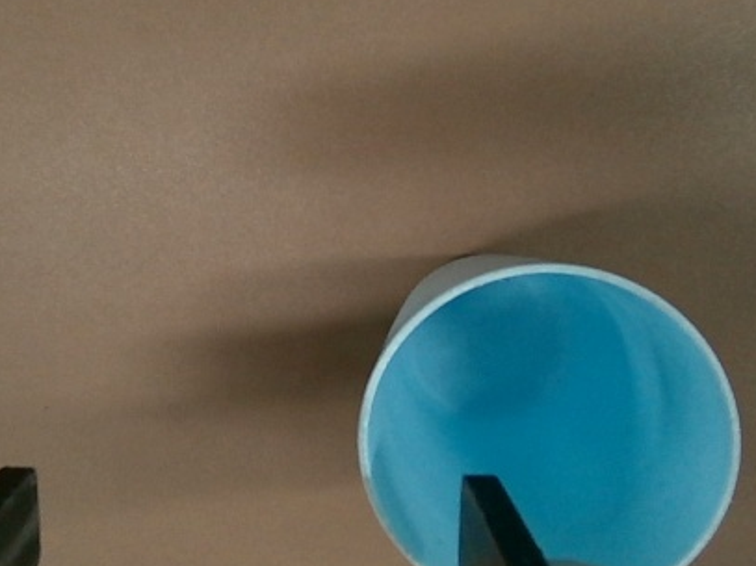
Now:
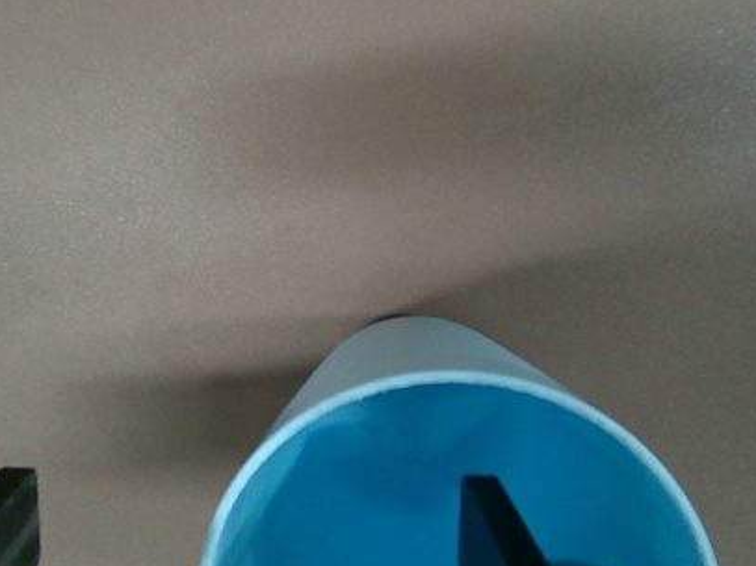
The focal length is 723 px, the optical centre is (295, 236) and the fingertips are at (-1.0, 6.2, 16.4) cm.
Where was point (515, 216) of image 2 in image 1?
[566, 173]
